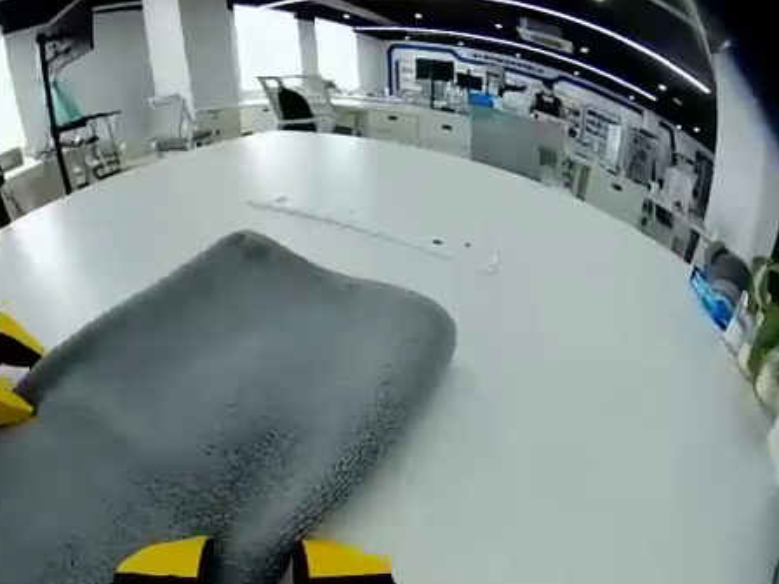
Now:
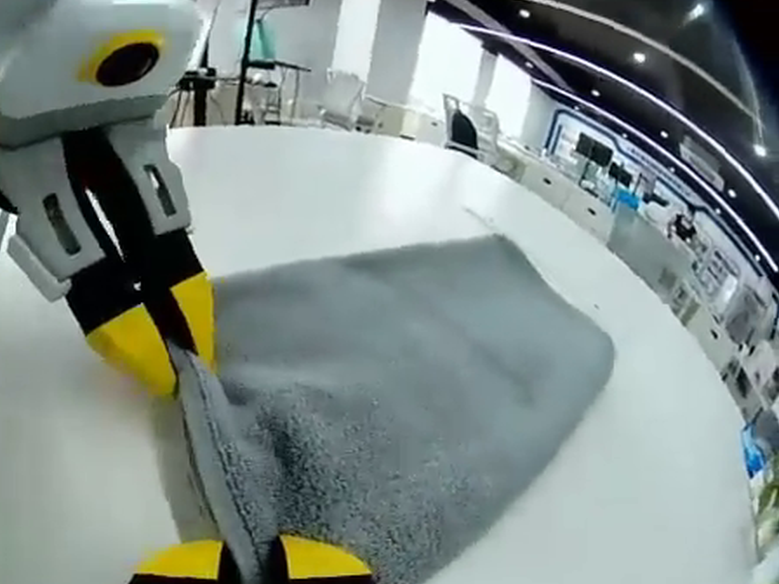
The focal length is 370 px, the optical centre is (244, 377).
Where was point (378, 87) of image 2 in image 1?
[207, 96]
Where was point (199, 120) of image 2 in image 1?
[2, 219]
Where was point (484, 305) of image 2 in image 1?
[173, 375]
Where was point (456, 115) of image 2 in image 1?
[281, 93]
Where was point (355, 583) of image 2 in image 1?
on the gripper
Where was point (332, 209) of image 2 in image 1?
[51, 305]
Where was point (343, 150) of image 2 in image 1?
[114, 199]
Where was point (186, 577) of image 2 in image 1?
on the gripper
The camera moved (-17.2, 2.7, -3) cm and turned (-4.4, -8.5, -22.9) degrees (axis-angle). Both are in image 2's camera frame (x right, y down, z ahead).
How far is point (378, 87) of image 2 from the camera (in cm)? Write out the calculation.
Match in image 1: (207, 96)
Lens distortion: too large to triangulate
Depth ≈ 302.7 cm
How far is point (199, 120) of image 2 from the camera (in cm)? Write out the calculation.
Match in image 1: (2, 219)
Lens distortion: too large to triangulate
Depth ≈ 77.7 cm
